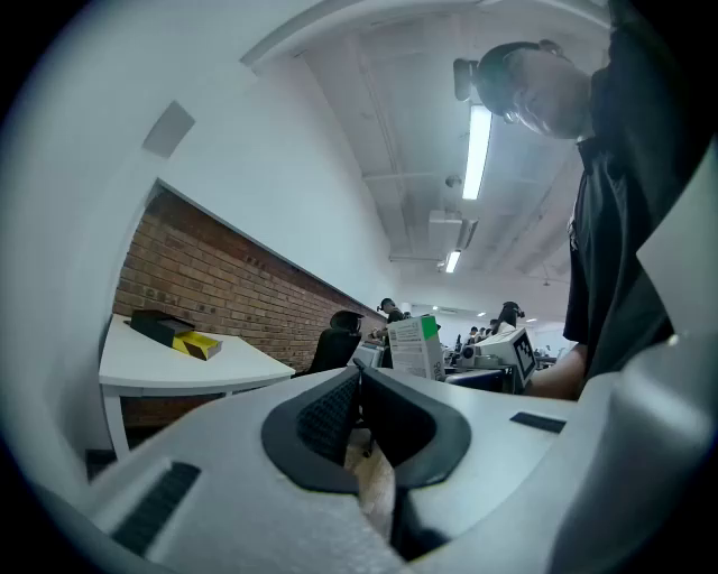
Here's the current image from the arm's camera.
Prompt: Next, the distance between the spot at pixel (223, 172) and the spot at pixel (268, 336). Use m. Tell me briefly.
Response: Around 1.26 m.

Prompt: Can you tell how far the spot at pixel (248, 207) is from the camera (m)? Tell me briefly.
Response: Its depth is about 0.91 m.

Prompt: Tell me if the spot at pixel (223, 172) is farther away than the spot at pixel (324, 244). Return a boolean.
Response: False

Prompt: How much distance separates the camera from the spot at pixel (264, 348) (m)? Tell me briefly.
Response: Approximately 1.29 m.

